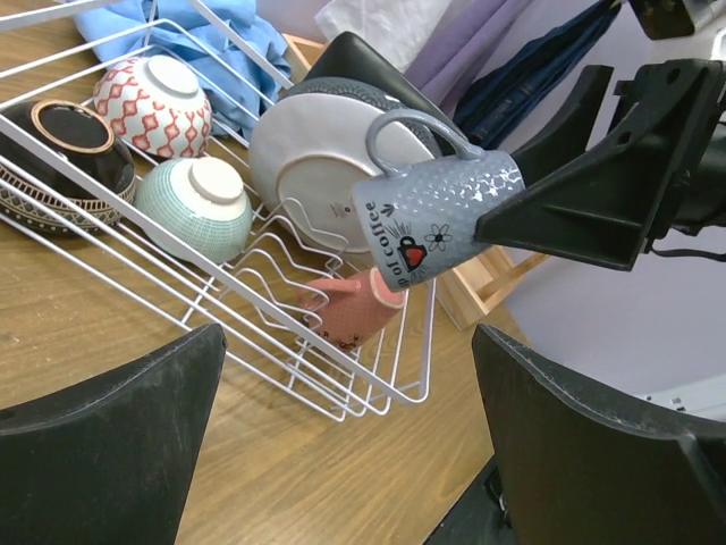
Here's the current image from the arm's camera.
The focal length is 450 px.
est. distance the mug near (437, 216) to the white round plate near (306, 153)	21 centimeters
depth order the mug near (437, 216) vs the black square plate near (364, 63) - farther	the black square plate
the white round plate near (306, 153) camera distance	40 centimeters
